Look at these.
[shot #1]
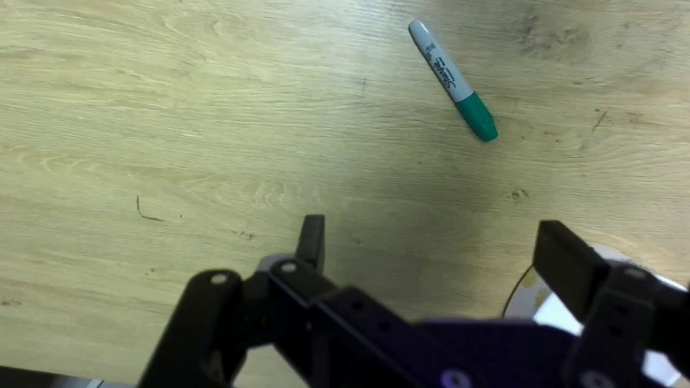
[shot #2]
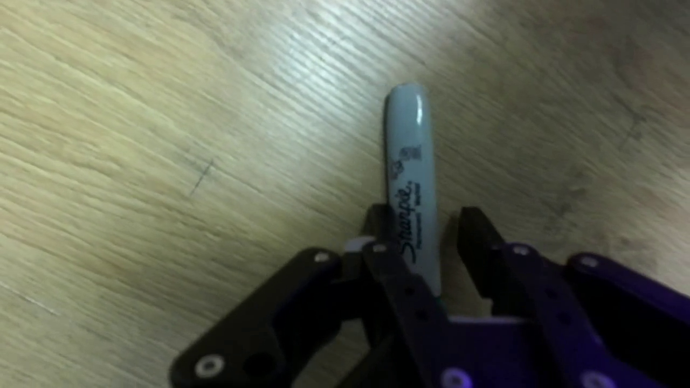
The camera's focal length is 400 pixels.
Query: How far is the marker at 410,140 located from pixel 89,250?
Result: 139 millimeters
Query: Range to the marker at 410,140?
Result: 159 millimeters
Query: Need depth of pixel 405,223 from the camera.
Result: 160 millimeters
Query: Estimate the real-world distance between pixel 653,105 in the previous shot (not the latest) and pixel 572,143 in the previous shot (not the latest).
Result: 80 millimeters
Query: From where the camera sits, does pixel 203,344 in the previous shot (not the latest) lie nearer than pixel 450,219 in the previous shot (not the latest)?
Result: yes
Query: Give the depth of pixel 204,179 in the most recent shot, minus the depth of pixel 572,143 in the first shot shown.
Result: -238 millimeters
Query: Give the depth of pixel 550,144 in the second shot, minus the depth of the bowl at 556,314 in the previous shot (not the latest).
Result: -222 millimeters
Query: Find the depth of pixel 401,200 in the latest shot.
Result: 160 millimeters
